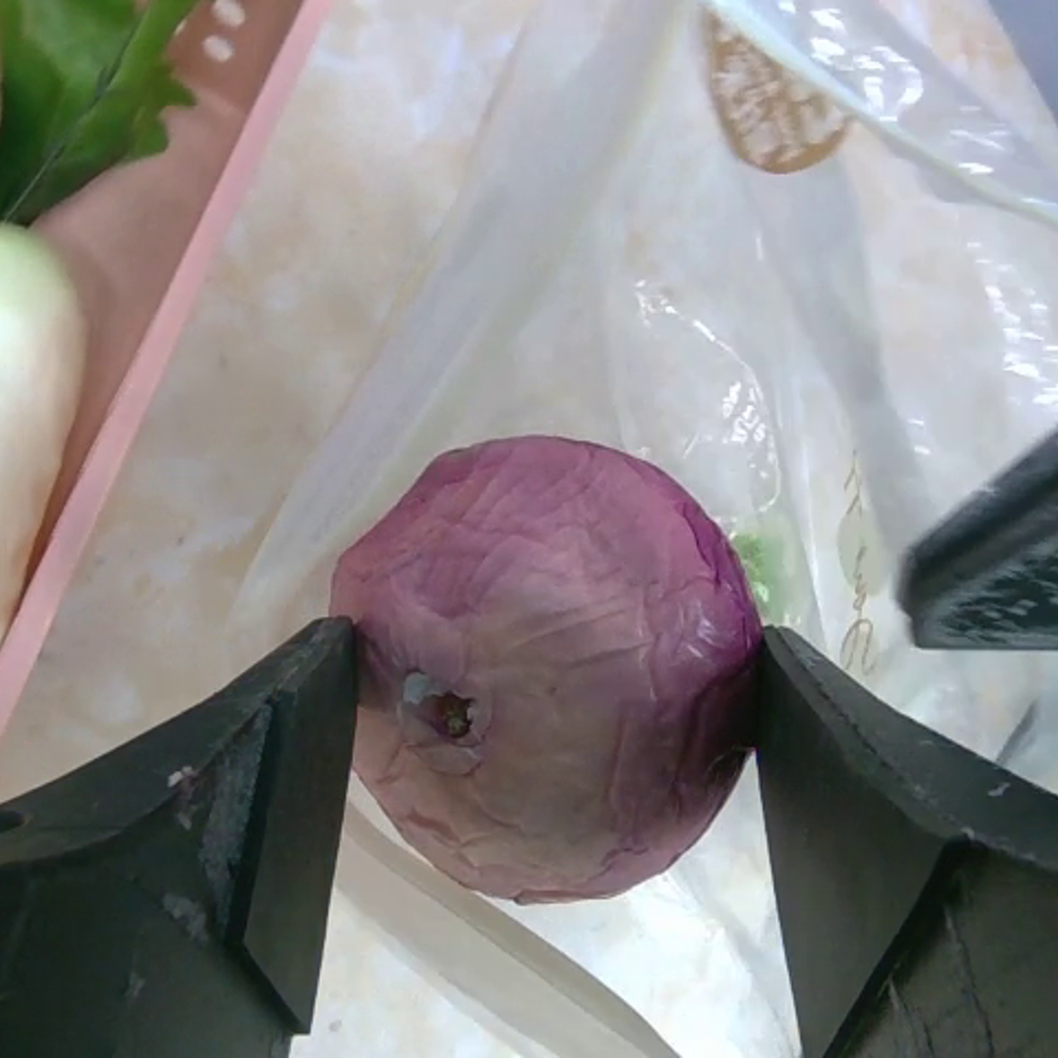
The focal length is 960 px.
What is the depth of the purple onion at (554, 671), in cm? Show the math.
Real span ≈ 6.8 cm
Opposite edges: (520, 439), (587, 895)
Span in the image = √((587 - 520)² + (895 - 439)²) = 461 px
Distance from the camera = focal length · real span / span in the image = 960 · 6.8 / 461 = 14.2 cm
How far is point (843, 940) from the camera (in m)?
0.099
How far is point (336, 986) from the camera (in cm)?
26.8
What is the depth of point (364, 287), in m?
0.312
